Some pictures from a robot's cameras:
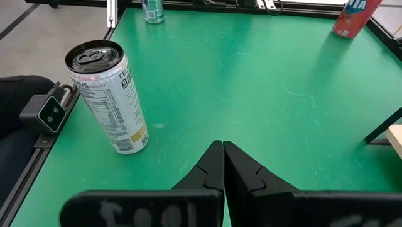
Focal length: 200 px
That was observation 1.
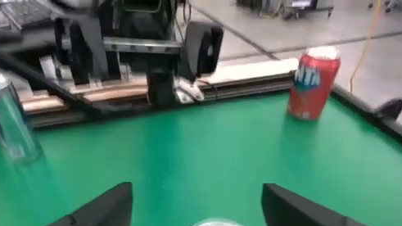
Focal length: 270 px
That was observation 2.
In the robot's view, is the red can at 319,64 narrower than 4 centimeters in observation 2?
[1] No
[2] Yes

1

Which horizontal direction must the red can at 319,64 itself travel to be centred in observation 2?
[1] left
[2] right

1

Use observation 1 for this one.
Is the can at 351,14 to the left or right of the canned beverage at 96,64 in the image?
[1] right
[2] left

1

